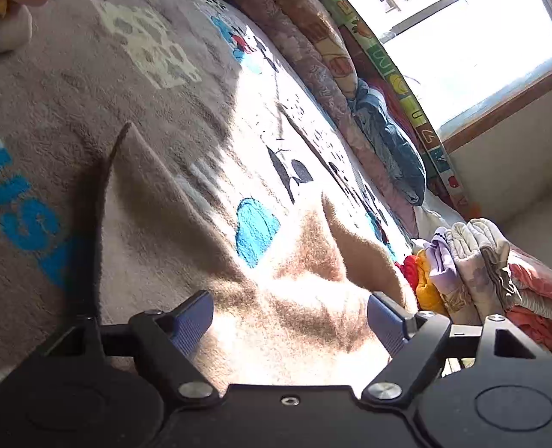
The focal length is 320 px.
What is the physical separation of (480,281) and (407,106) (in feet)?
4.26

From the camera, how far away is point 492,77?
146.7 centimetres

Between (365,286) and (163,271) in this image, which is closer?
(163,271)

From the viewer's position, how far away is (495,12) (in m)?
1.25

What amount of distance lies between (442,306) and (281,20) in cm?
114.7

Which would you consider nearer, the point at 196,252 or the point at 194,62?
the point at 196,252

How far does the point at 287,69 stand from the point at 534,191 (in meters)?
1.92

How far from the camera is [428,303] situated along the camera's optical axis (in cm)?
57.5

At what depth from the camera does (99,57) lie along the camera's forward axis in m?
0.21

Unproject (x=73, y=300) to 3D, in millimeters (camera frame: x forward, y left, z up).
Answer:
(118, 90, -34)

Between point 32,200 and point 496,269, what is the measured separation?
0.71 m

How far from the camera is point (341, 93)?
3.902 feet

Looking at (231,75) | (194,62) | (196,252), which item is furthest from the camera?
(231,75)

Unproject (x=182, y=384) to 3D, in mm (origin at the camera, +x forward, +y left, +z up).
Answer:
(62, 21, -36)

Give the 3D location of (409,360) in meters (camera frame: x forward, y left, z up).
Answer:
(0.070, -0.033, -0.035)

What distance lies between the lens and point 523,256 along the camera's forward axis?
99.5cm

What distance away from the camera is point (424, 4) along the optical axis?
134.0 centimetres

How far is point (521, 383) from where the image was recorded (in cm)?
5.0

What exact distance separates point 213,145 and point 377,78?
1.49 metres

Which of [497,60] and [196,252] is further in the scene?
[497,60]

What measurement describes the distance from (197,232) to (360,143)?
1.16 metres

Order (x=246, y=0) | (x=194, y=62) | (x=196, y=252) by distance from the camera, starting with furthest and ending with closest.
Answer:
(x=246, y=0)
(x=194, y=62)
(x=196, y=252)

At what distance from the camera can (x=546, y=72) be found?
127.9 cm
